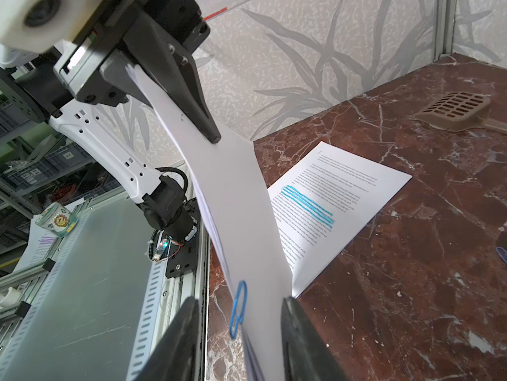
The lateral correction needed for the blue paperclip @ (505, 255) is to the right.
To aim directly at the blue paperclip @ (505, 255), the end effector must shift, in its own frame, down.
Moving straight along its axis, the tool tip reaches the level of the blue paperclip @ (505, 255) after 163 mm.
